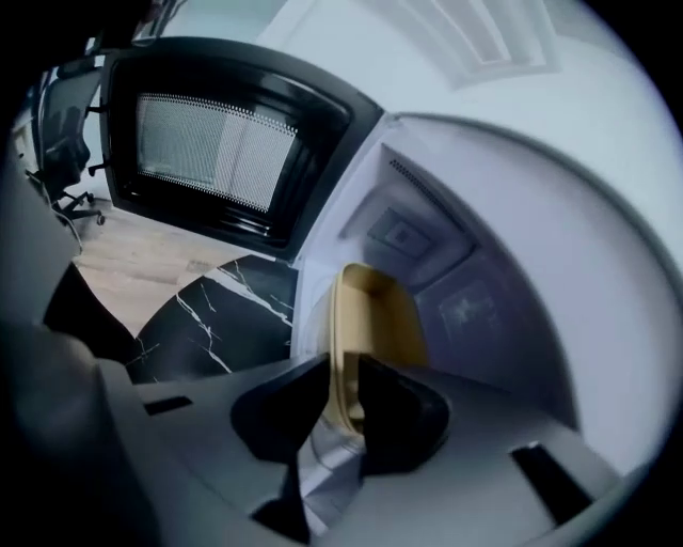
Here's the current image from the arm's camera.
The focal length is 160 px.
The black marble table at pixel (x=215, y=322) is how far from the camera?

The black marble table at pixel (x=215, y=322) lies at roughly 16.5 cm from the camera.

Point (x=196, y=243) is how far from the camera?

Point (x=196, y=243) lies at roughly 19.6 cm from the camera.

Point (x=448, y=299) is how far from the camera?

Point (x=448, y=299) lies at roughly 28.2 cm from the camera.

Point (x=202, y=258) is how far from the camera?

Point (x=202, y=258) lies at roughly 19.3 cm from the camera.

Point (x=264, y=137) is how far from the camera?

Point (x=264, y=137) lies at roughly 12.8 cm from the camera.

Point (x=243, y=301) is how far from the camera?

Point (x=243, y=301) lies at roughly 20.1 cm from the camera.

